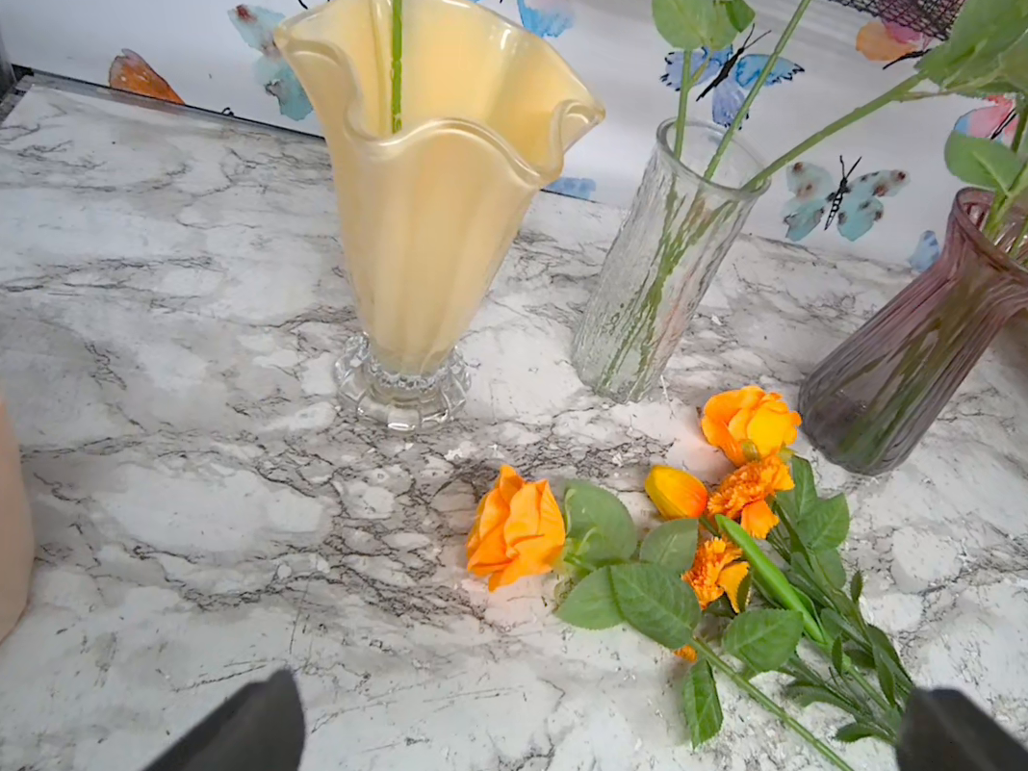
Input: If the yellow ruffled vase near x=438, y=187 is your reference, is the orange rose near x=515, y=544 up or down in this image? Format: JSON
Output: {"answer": "down"}
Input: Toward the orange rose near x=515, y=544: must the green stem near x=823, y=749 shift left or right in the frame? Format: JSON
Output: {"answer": "left"}
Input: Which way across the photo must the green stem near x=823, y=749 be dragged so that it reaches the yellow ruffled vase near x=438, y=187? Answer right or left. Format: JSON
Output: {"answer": "left"}
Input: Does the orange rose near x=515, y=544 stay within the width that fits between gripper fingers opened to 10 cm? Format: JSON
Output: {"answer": true}
